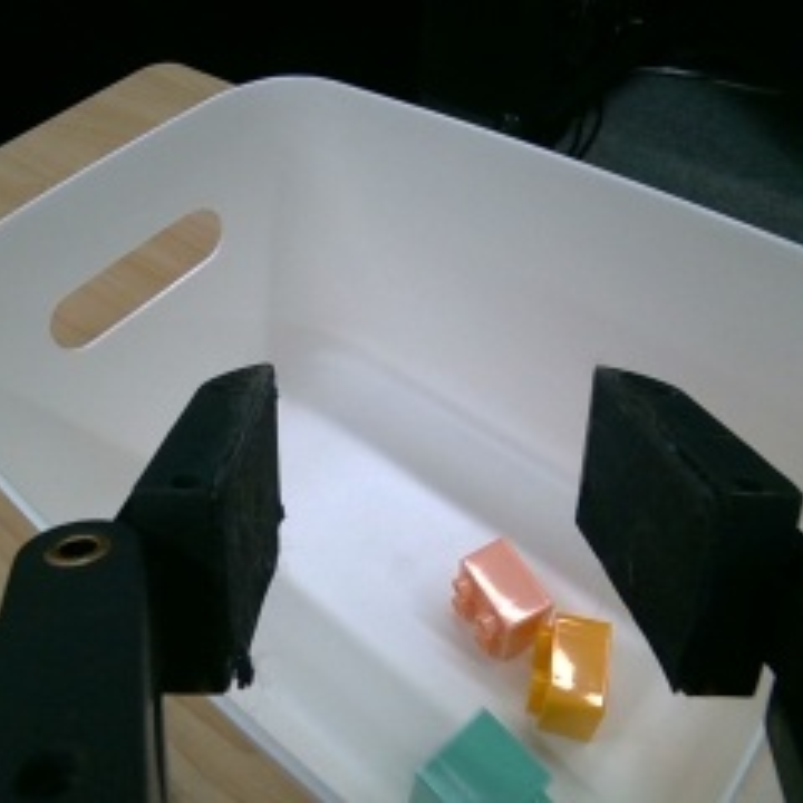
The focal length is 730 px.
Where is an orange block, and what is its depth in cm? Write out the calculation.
Pixel: (570, 670)
Edges: (562, 735), (577, 616)
Size in the image = sqrt((577 - 562)^2 + (735 - 616)^2) = 120 px
Real size ≈ 4.2 cm
Distance = focal length * real size / size in the image = 730 * 4.2 / 120 = 25.6 cm
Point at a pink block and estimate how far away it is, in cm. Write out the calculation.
Pixel: (503, 600)
Edges: (468, 623), (532, 575)
Size in the image = sqrt((532 - 468)^2 + (623 - 575)^2) = 80 px
Real size ≈ 3.0 cm
Distance = focal length * real size / size in the image = 730 * 3.0 / 80 = 27.4 cm
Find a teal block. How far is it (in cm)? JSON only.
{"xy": [476, 764], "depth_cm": 22.4}
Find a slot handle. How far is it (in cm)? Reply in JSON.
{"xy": [135, 276], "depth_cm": 44.5}
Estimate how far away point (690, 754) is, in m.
0.25
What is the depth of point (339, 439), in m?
0.35
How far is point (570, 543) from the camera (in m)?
0.30
